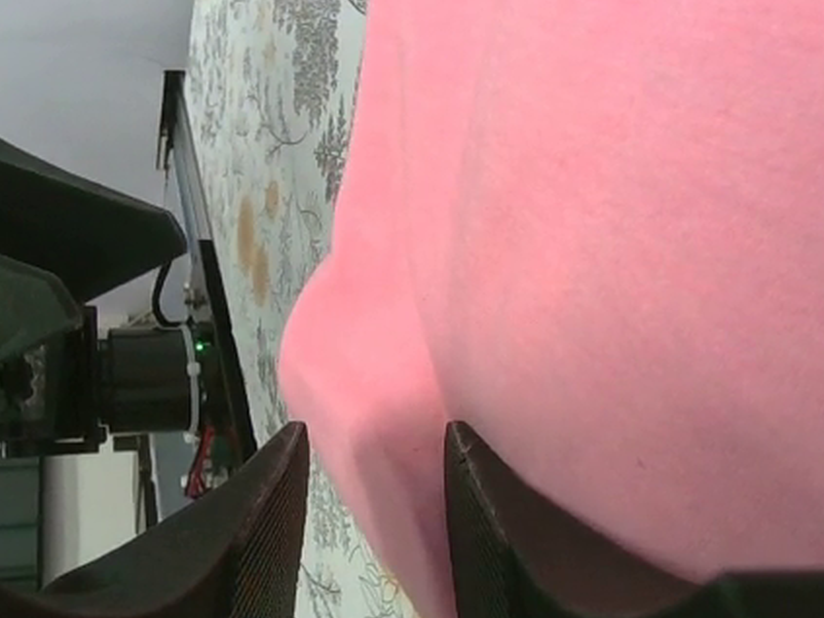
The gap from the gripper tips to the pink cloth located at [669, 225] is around 75 mm.
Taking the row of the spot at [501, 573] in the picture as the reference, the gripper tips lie above it.
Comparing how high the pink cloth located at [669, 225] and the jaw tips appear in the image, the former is higher.
